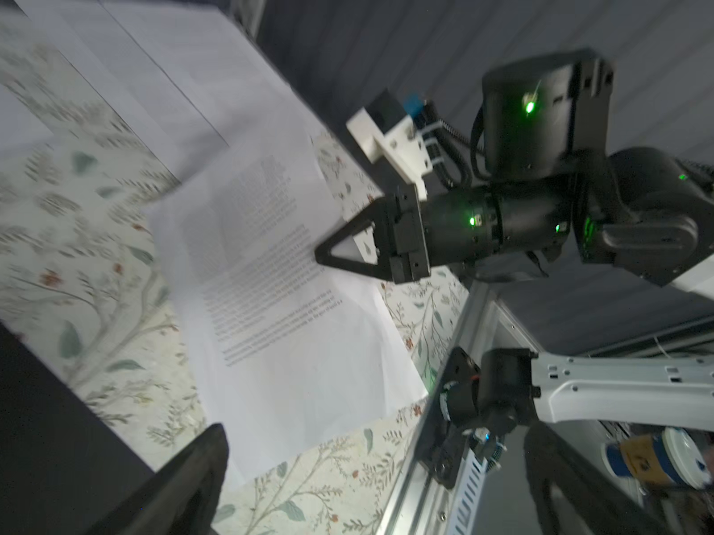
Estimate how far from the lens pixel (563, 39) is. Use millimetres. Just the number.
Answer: 416
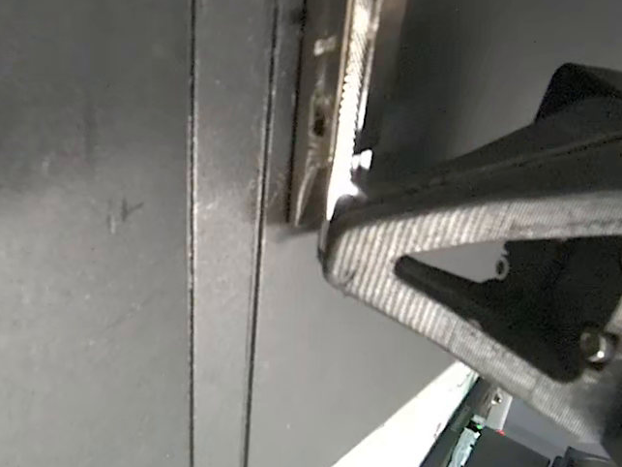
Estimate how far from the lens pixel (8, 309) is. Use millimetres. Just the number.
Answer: 92
